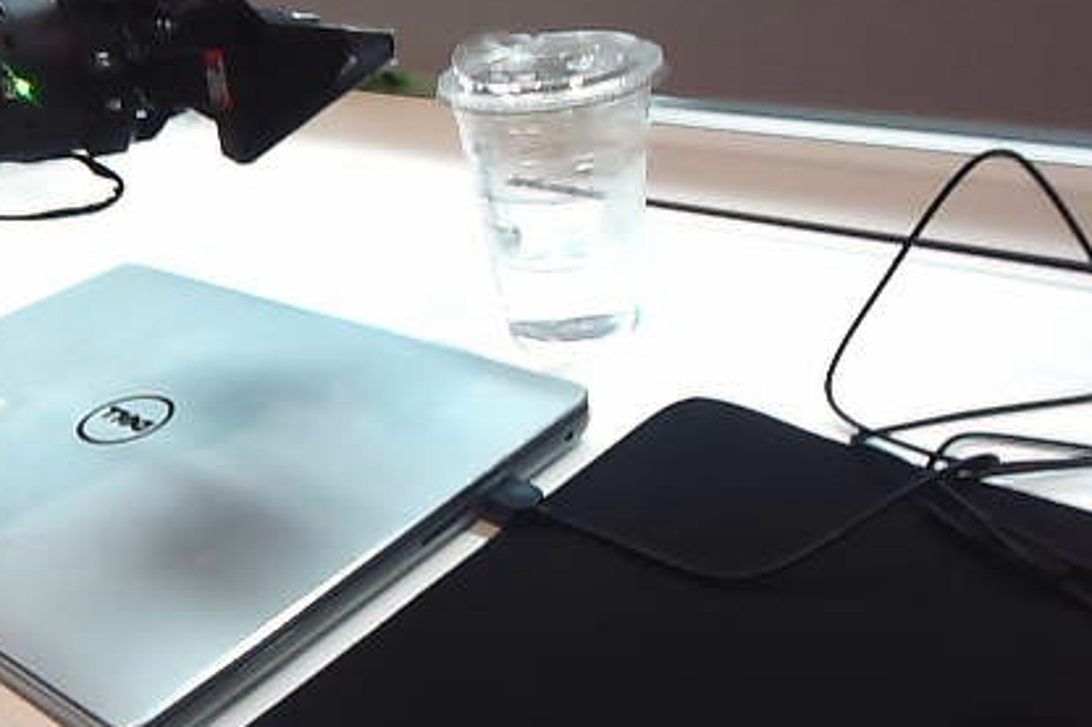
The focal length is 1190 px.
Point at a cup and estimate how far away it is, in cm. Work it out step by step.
Position in the image: (552, 103)
Edges: (523, 343), (555, 32)
Size in pixels = sqrt((555 - 523)^2 + (343 - 32)^2) = 313 px
Physical size: about 13.5 cm
Distance = focal length * physical size / size in pixels = 1190 * 13.5 / 313 = 51.3 cm
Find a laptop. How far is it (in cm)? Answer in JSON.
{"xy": [132, 486], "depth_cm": 44.4}
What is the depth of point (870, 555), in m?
0.381
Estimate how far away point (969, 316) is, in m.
0.523
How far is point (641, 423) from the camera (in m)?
0.470
